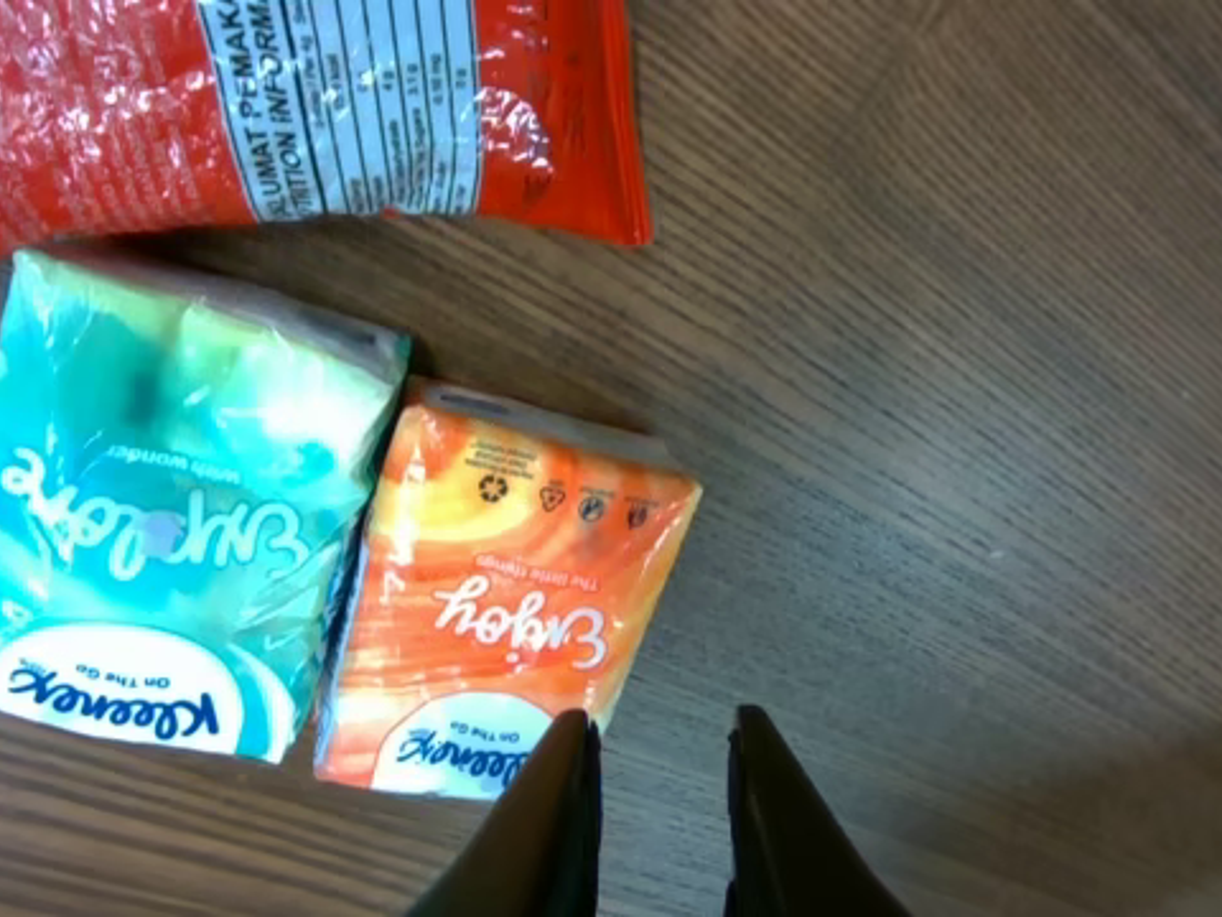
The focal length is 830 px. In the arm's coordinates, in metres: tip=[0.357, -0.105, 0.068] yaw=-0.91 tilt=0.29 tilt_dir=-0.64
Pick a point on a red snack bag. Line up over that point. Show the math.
Red snack bag: pixel (62, 115)
Spot straight below the gripper: (576, 546)
Offset right in the picture ≈ -0.061 m
Offset up in the picture ≈ 0.069 m
Picture right, in the arm's axes = (cos(yaw), sin(yaw)) = (cos(-0.91), sin(-0.91)) = (0.614, -0.790)
Picture up, in the arm's axes = (-sin(yaw), cos(yaw)) = (0.790, 0.614)
Move = offset right × picture right + offset up × picture up = -0.061 × (0.614, -0.790) + 0.069 × (0.790, 0.614) = (0.017, 0.091) m
Goal = tip + move = (0.357, -0.105) + (0.017, 0.091) = (0.374, -0.014) m
Distance to move = √(0.017² + 0.091²) = 0.093 m
Lined up already (within 0.02 m)? 0.093 ≥ 0.02, so no
